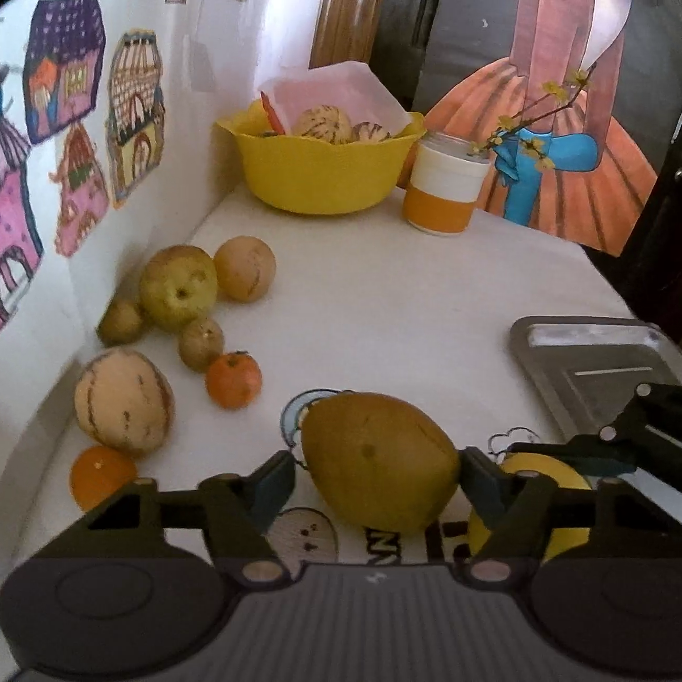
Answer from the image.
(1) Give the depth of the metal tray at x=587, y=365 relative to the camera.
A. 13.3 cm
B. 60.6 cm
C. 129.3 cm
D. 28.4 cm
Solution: D
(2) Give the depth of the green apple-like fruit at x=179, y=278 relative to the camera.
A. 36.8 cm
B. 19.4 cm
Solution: B
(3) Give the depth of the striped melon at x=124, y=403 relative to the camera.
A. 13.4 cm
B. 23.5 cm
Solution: A
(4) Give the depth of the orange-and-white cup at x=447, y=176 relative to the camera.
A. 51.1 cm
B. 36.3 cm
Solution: B
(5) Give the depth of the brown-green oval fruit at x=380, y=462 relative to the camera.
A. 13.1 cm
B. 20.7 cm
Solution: A
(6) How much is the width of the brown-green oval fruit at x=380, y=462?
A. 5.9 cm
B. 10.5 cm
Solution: A
